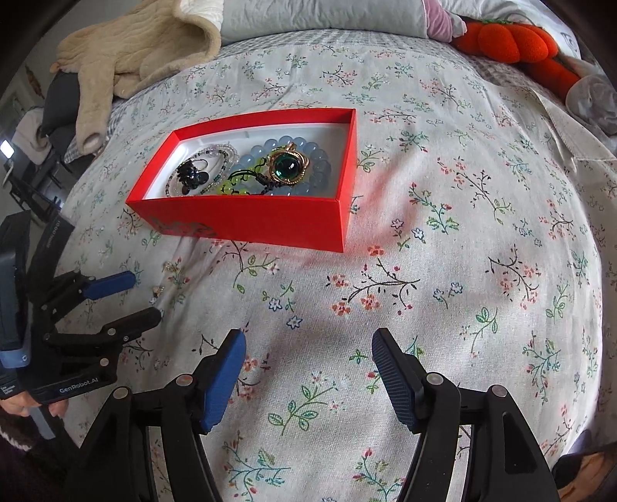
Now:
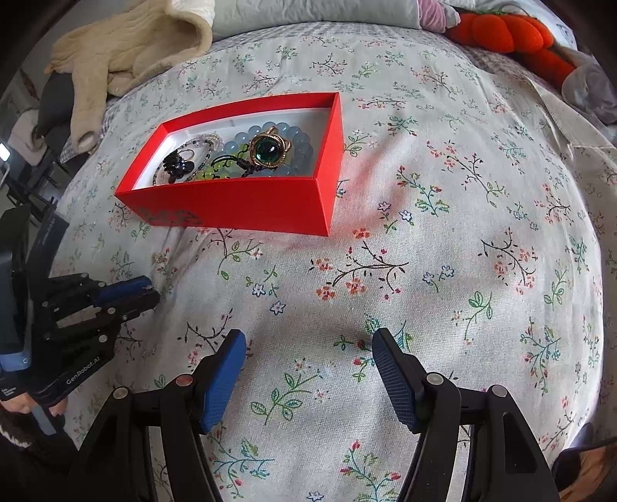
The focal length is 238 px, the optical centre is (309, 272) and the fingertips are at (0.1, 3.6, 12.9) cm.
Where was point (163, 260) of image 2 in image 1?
[175, 270]
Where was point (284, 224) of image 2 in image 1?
[300, 240]
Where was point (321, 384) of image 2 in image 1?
[336, 396]
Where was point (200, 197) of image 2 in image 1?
[217, 211]
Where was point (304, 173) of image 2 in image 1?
[323, 191]
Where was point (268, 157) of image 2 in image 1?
[288, 174]
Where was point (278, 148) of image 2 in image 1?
[297, 165]
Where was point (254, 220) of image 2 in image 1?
[270, 235]
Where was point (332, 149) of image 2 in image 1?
[350, 167]
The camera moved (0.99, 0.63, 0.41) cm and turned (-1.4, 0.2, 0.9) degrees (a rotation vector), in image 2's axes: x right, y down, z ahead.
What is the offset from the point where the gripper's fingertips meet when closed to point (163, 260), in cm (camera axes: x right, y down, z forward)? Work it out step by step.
In image 1: (175, 270)
Lens distortion: too large to triangulate
Estimated depth ≈ 18.1 cm
Right of the camera ≈ -12.8 cm
Down from the camera ≈ -1.0 cm
Offset = (right, down, depth) − fingertips = (-12.8, -1.0, 18.1) − (0.1, 3.6, 12.9) = (-12.9, -4.6, 5.2) cm
Is that point where the fingertips would close? no
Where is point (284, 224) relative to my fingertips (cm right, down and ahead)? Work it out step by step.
In image 1: (300, 240)
Lens distortion: small
Corrected for the turn = (300, 240) rotated by (1.4, -0.2, -0.9) degrees = (299, 234)
Parallax in x = 299 − 284 = 15 px
Pixels from centre = 299 − 309 = -10 px
Depth = (focal length × move right − pixels from centre × move ahead) / parallax = (238 × 0.99 − (-10) × 0.41) / 15 = (235.62 − (-4.1)) / 15 = 239.72 / 15 = 16.0 cm
Right of the camera = (x − centre x) × depth / focal length = (284 − 309) × 16.0 / 238 = -1.7 cm
Down from the camera = (y − centre y) × depth / focal length = (224 − 272) × 16.0 / 238 = -3.2 cm
Offset = (right, down, depth) − fingertips = (-1.7, -3.2, 16.0) − (0.1, 3.6, 12.9) = (-1.8, -6.8, 3.1) cm
Is that point where the fingertips would close? no
